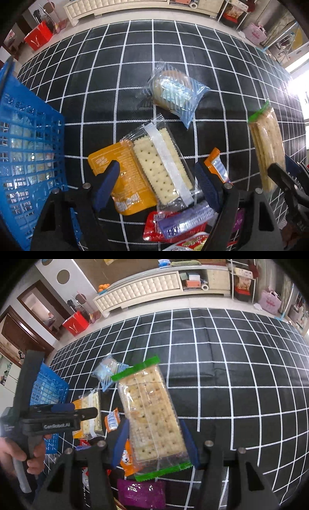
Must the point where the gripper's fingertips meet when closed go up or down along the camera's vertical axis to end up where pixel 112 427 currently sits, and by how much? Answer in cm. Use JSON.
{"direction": "down", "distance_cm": 2.1}

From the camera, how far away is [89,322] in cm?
155.9

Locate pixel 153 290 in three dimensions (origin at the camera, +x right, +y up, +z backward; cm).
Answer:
(-1.8, 114.6, -101.6)

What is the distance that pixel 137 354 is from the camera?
240 mm

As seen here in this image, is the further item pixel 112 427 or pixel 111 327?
pixel 111 327

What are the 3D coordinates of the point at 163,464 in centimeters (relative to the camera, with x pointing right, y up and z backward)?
(0.8, -7.1, -9.6)

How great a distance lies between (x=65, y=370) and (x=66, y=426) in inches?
13.61

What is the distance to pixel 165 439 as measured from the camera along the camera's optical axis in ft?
0.34

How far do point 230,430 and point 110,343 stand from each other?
0.33 m

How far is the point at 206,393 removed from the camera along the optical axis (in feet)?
0.54

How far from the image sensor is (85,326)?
59.18 inches

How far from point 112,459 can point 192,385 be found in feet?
0.50

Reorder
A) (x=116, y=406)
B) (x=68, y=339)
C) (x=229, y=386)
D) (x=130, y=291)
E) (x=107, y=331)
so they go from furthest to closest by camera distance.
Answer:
(x=68, y=339) > (x=130, y=291) > (x=107, y=331) > (x=116, y=406) > (x=229, y=386)

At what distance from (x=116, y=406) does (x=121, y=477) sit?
126mm

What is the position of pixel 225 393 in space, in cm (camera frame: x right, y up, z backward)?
(10.5, -0.6, -15.5)

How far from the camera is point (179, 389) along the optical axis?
181mm

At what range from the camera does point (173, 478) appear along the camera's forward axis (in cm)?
13.0

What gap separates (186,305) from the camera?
0.97 m

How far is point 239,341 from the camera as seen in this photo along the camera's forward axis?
17.8 cm

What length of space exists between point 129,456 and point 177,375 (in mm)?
148

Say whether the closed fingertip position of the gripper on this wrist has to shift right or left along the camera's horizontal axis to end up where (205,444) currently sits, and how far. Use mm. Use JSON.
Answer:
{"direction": "right", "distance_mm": 35}

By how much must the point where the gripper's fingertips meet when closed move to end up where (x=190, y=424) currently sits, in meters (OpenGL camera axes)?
(0.049, -0.011, -0.026)

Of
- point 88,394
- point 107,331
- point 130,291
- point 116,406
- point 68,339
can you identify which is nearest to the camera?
point 116,406

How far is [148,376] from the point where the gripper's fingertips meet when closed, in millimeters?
53

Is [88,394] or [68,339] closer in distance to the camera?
[88,394]

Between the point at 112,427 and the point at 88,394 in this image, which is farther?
the point at 88,394

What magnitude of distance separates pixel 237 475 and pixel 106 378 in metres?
0.24
